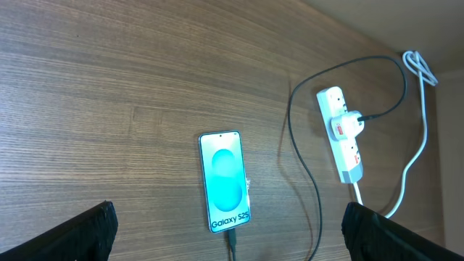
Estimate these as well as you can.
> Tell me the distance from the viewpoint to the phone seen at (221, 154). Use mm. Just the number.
361
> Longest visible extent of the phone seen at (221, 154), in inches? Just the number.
5.8
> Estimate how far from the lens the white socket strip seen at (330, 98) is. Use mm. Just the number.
482
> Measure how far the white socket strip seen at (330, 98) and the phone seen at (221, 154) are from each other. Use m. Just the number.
0.271
